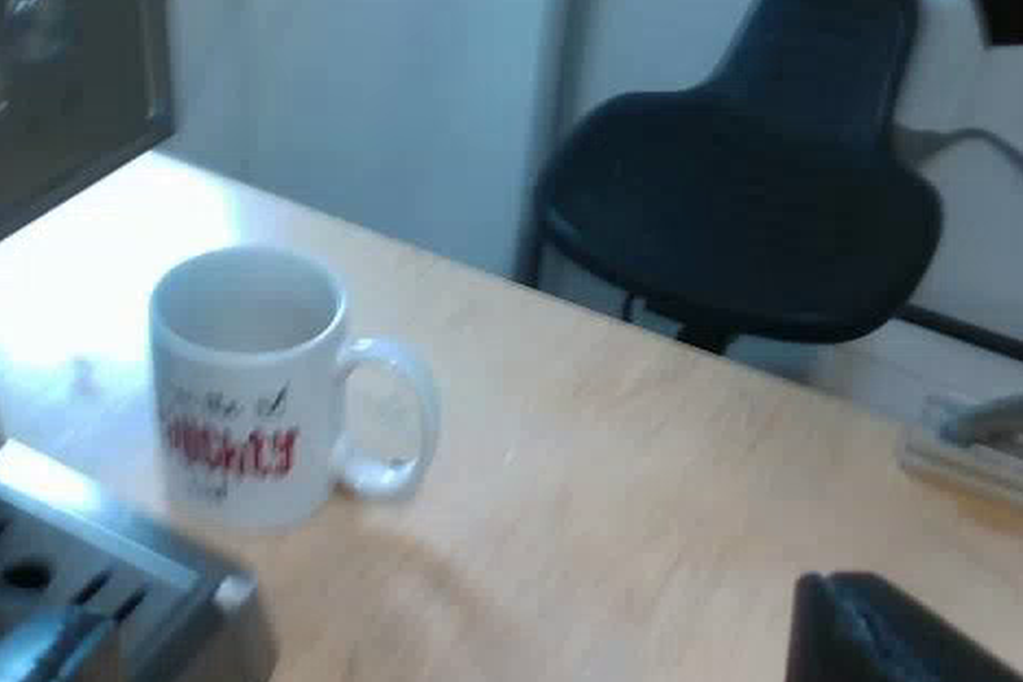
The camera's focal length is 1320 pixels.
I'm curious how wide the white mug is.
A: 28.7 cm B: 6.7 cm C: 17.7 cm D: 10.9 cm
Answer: D
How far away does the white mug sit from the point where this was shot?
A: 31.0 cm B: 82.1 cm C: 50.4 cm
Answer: C
